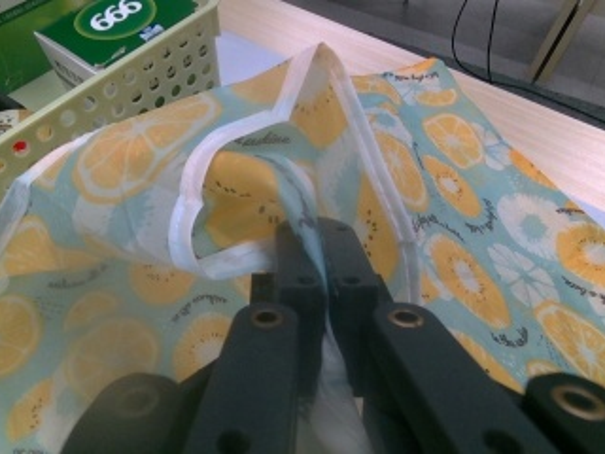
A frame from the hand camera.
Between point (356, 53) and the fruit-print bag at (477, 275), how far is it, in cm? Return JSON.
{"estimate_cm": 26.0}
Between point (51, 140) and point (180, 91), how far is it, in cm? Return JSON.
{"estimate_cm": 9.6}
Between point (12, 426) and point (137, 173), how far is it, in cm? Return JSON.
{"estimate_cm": 12.7}
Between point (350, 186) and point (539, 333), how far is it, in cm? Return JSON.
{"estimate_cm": 14.0}
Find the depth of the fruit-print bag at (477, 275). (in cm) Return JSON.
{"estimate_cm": 23.4}
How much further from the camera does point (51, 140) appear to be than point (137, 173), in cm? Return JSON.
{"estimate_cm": 7.7}
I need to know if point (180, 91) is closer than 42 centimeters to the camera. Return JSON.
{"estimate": true}
